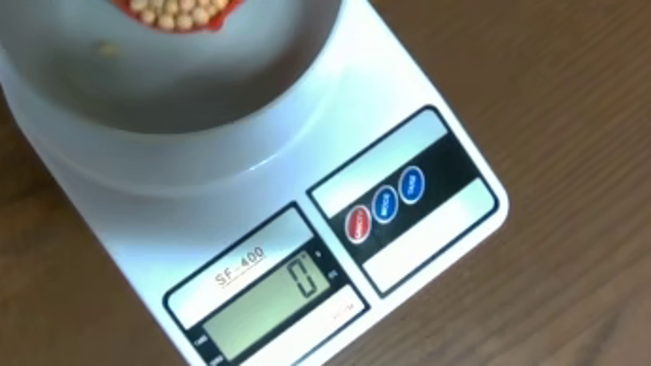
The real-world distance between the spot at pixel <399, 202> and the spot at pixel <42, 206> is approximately 0.154 m.
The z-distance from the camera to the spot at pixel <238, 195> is 0.249 m.
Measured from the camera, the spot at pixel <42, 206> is 0.261 m away.
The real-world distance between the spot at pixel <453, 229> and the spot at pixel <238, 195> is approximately 0.092 m.
